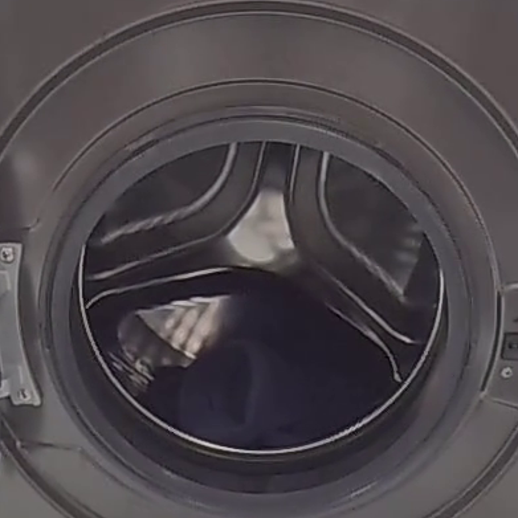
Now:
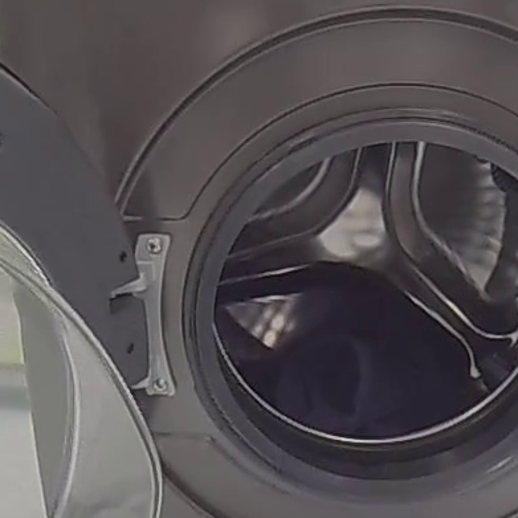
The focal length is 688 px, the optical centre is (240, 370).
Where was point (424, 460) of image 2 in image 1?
[314, 472]
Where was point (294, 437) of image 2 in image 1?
[177, 448]
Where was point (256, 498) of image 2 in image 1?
[133, 510]
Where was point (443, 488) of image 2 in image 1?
[325, 502]
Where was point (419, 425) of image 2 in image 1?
[312, 436]
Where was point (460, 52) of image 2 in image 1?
[306, 45]
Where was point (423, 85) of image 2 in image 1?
[269, 81]
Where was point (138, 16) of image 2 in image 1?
out of view
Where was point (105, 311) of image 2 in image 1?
out of view
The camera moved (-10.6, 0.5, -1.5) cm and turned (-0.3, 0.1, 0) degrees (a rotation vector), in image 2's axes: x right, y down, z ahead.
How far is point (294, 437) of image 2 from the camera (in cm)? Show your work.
In image 1: (177, 448)
Lens distortion: small
With the camera's turn undone = (177, 448) rotated by (0.3, -0.1, 0) degrees = (176, 444)
Shift in x = 176 − 294 = -118 px
Pixels from centre = 176 − 240 = -64 px
Depth = (focal length × move right − pixels from centre × move ahead) / shift = (688 × (-10.6) − (-64) × (-1.5)) / (-118) = (-7292.8 − 96) / (-118) = -7388.8 / (-118) = 62.6 cm
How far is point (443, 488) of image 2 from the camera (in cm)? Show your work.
In image 1: (325, 502)
Lens distortion: too large to triangulate
Depth ≈ 57.5 cm
